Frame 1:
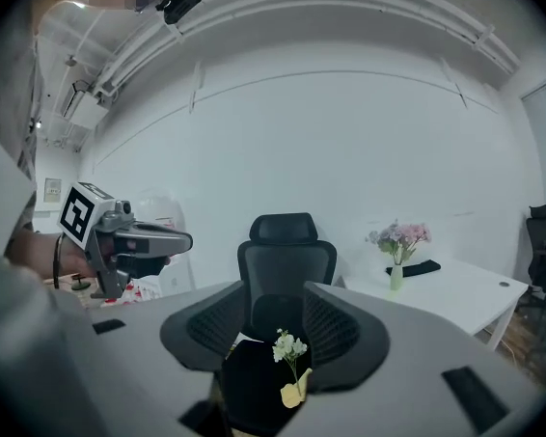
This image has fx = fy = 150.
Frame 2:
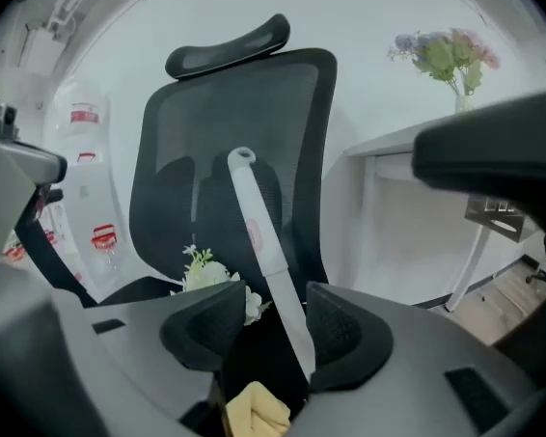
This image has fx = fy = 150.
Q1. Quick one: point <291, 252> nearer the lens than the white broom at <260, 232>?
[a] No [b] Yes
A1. [a] No

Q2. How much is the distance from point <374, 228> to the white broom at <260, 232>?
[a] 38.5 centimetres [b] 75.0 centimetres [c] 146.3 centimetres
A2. [a] 38.5 centimetres

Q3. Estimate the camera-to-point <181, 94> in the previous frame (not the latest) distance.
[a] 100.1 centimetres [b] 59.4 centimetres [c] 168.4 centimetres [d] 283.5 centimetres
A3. [a] 100.1 centimetres

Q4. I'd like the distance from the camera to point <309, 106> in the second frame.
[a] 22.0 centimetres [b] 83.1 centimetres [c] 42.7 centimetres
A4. [a] 22.0 centimetres

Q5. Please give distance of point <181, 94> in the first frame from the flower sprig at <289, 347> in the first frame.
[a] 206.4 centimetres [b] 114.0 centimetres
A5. [a] 206.4 centimetres

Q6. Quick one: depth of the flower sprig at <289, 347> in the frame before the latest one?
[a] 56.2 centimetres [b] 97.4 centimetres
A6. [a] 56.2 centimetres

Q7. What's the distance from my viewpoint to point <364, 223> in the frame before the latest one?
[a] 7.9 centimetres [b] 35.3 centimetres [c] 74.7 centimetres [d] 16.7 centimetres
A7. [c] 74.7 centimetres

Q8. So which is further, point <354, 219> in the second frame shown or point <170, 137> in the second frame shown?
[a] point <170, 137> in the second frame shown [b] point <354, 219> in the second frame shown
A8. [b] point <354, 219> in the second frame shown

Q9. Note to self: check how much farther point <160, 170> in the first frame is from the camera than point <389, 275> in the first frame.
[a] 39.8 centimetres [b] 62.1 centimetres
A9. [a] 39.8 centimetres

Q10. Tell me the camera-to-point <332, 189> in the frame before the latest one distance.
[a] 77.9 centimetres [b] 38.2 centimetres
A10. [a] 77.9 centimetres

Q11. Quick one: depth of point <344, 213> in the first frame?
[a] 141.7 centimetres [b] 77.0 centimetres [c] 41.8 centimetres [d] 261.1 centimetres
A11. [b] 77.0 centimetres

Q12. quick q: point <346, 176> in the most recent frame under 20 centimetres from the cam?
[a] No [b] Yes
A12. [a] No

